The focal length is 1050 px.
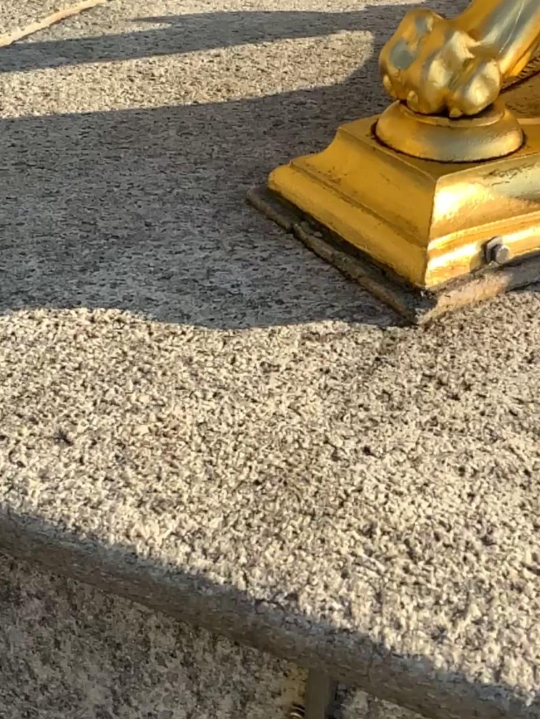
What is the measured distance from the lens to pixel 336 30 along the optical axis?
118 cm

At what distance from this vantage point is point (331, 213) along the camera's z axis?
75 centimetres

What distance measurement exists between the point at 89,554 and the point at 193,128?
0.52 meters

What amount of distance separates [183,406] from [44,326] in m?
0.13

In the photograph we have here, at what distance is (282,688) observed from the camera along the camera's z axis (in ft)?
2.36

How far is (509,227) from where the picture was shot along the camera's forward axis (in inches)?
28.6

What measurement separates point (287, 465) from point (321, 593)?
10 centimetres

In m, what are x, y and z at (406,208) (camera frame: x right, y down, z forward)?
(0.09, -0.10, 0.72)

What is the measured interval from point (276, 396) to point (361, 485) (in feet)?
0.30

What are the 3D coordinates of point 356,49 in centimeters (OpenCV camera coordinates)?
(9, -33, 112)

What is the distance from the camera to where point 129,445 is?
0.59 m

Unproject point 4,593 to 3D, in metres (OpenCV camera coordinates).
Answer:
(-0.20, 0.18, 0.83)

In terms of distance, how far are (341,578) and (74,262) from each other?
1.14 feet

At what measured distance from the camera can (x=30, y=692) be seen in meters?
0.89

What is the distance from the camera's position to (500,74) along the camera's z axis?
73cm

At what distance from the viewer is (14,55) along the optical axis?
1106 mm

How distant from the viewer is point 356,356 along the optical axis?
658 mm
